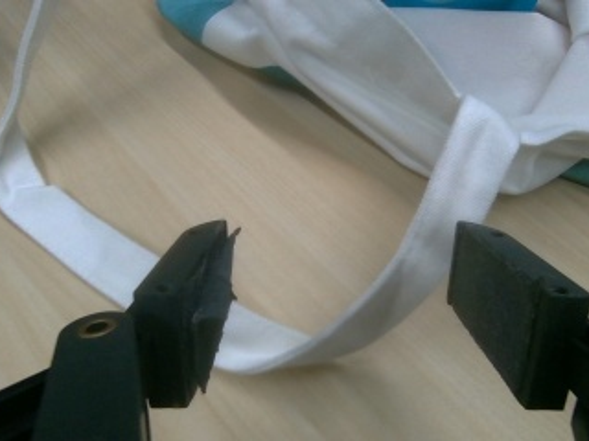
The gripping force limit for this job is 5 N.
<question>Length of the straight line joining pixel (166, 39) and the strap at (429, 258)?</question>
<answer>The Euclidean distance from pixel (166, 39) to the strap at (429, 258) measures 22.6 cm.</answer>
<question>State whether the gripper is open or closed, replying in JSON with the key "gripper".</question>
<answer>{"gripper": "open"}</answer>
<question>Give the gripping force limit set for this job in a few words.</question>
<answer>5 N</answer>
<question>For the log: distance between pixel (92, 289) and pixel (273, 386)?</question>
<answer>The direct distance between pixel (92, 289) and pixel (273, 386) works out to 8.5 cm.</answer>
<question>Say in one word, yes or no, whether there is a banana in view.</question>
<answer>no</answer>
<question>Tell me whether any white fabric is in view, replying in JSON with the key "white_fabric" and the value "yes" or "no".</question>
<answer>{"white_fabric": "yes"}</answer>
